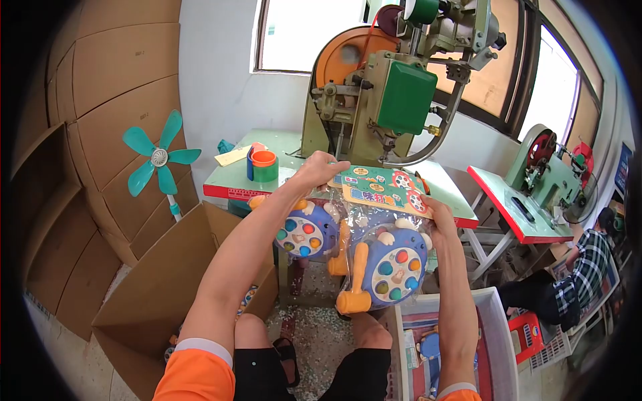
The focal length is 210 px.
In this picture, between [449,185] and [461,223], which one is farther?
[449,185]

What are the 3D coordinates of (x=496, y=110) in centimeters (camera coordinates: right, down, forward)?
(108.1, -58.6, 87.3)

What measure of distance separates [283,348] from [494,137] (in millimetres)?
1672

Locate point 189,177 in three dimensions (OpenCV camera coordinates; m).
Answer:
(-0.961, -0.177, 1.209)

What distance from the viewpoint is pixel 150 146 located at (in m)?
0.596

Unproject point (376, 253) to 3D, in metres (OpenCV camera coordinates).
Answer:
(0.089, 0.090, 0.350)

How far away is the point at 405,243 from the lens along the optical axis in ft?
1.180

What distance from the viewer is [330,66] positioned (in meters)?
0.560

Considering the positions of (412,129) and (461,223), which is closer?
(412,129)

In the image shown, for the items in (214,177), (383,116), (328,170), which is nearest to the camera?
(383,116)

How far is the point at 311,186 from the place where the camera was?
380 mm

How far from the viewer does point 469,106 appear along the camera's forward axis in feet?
3.004

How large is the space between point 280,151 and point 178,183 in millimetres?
805

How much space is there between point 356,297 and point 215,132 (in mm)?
1262

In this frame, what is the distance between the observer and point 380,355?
44.4 cm

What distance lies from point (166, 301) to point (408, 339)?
116.8cm

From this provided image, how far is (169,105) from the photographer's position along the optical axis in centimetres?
89.8

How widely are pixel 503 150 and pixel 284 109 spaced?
4.515ft

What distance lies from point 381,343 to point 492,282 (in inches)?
49.71

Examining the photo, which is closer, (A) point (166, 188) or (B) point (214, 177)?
(B) point (214, 177)

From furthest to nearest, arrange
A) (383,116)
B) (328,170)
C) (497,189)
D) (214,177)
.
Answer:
(497,189)
(214,177)
(328,170)
(383,116)

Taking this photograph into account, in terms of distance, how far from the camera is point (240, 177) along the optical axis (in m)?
0.625

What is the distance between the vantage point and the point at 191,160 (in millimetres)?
812
